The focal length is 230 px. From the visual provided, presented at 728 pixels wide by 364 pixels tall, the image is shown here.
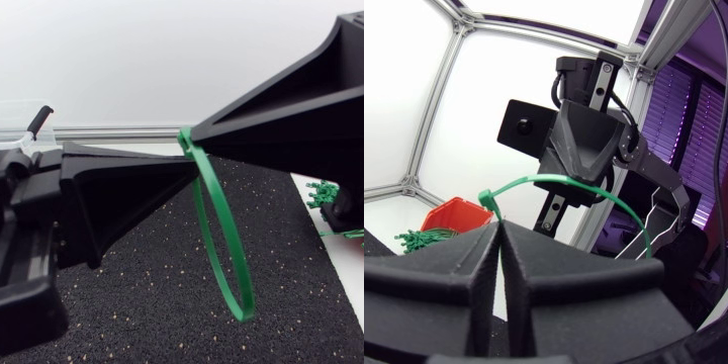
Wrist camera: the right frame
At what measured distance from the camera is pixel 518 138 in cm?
20.2

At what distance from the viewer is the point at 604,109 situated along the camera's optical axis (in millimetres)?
172

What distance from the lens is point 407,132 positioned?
0.751m

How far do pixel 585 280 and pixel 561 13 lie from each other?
2.442 feet

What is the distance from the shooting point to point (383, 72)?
1.694 feet

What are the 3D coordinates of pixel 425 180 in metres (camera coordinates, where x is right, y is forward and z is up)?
(-0.497, 0.864, 0.001)

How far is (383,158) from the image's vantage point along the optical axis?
0.678 meters

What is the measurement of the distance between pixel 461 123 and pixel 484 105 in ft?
0.366

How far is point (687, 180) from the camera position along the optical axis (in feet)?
7.503

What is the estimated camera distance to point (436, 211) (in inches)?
22.63

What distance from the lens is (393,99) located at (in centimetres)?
61.3

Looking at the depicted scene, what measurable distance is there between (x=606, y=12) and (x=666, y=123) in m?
2.192

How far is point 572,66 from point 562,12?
0.502m

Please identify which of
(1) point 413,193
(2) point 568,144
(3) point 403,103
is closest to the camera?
(2) point 568,144

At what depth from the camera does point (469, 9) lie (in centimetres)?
65.3

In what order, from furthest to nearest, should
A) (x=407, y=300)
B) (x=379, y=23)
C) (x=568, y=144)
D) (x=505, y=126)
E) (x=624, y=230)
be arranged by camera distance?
(x=624, y=230) > (x=379, y=23) > (x=505, y=126) > (x=568, y=144) > (x=407, y=300)

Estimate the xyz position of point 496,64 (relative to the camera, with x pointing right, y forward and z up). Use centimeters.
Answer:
(-17.0, 76.3, 44.1)

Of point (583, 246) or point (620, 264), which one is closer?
point (620, 264)

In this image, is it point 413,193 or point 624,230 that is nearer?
point 413,193

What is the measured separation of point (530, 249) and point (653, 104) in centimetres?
269.1

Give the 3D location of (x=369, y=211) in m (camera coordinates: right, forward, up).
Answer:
(-0.560, 0.577, -0.110)

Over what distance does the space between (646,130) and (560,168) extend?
100.04 inches
